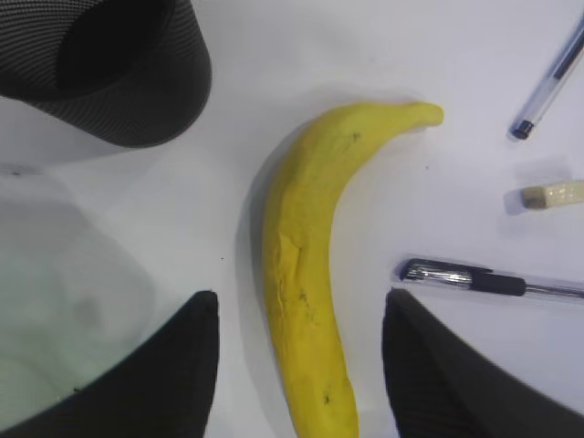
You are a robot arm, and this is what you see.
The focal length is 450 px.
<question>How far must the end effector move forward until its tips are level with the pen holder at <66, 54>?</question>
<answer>14.6 centimeters</answer>
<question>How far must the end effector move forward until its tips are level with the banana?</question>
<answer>10.2 centimeters</answer>
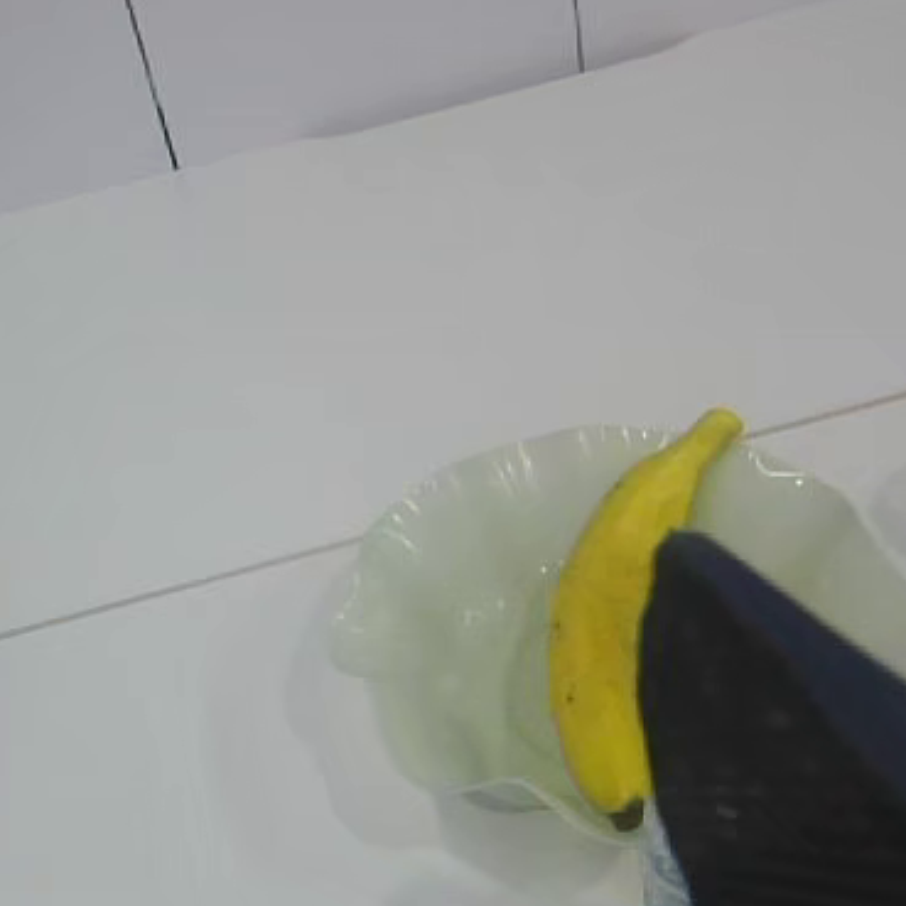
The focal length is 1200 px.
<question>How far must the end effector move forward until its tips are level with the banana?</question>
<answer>31.1 centimeters</answer>
